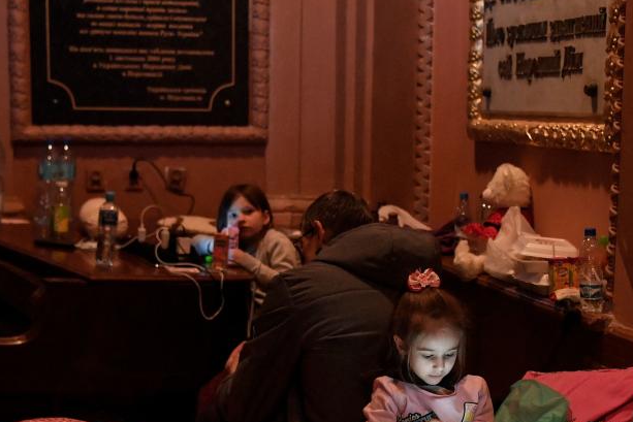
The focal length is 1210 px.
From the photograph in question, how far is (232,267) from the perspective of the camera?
399cm

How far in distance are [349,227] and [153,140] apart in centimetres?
213

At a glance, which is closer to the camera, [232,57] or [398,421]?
[398,421]

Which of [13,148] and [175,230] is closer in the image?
[175,230]

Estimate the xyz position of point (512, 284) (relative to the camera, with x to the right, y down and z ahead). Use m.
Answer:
(0.60, 0.22, 3.66)

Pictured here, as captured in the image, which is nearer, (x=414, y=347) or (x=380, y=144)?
(x=414, y=347)

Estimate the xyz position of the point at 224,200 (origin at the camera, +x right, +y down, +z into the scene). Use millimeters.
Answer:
(-333, -36, 4447)

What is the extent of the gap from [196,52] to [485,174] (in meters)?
1.55

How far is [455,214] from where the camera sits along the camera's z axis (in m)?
4.71

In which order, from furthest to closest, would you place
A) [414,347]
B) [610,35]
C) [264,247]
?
[264,247]
[610,35]
[414,347]

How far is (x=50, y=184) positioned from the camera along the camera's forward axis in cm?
509

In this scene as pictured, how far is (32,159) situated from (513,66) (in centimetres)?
218

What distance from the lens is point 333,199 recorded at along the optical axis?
343 cm

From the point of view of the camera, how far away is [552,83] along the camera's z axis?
150 inches

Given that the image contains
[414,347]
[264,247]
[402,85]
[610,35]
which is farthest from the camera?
[402,85]

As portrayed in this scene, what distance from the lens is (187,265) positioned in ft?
12.9

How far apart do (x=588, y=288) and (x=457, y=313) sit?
0.71 meters

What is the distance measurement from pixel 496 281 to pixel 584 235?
0.35 meters

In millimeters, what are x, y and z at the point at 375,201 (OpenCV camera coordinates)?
(253, -39, 5180)

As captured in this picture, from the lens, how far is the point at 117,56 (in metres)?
5.25

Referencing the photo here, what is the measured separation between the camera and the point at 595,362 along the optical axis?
328 cm

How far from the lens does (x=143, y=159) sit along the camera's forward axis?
5.35m

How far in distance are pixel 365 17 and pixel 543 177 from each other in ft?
5.27
